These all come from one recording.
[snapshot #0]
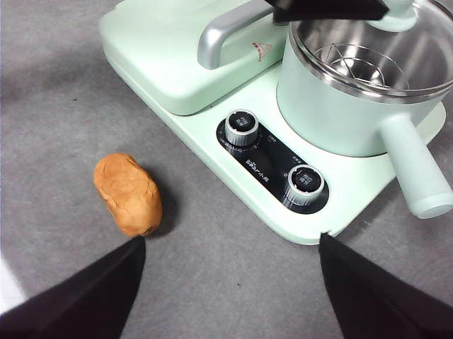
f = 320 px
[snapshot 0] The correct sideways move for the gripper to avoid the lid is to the left.
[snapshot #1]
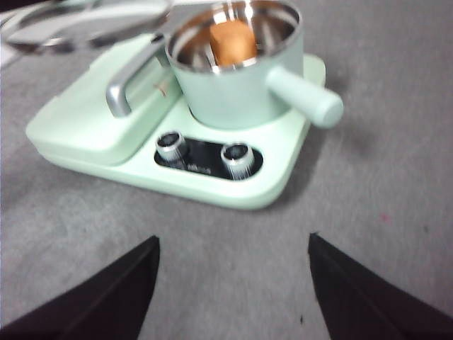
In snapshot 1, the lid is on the left.
